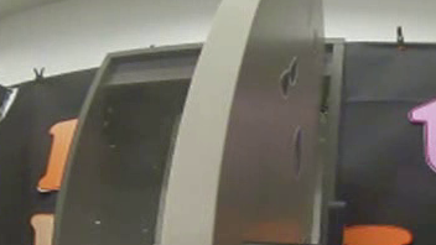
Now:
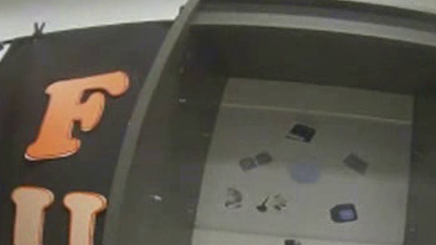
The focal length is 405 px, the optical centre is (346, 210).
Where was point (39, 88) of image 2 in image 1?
[44, 128]
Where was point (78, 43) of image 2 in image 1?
[71, 86]
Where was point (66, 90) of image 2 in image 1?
[64, 130]
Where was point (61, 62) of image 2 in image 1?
[59, 104]
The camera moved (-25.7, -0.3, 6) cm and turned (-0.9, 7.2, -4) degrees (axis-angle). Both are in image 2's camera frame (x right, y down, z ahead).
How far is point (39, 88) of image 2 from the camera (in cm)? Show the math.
In image 1: (44, 128)
Lens distortion: too large to triangulate
Estimated depth ~ 95.0 cm
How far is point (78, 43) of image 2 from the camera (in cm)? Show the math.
In image 1: (71, 86)
Lens distortion: too large to triangulate
Estimated depth ~ 99.7 cm
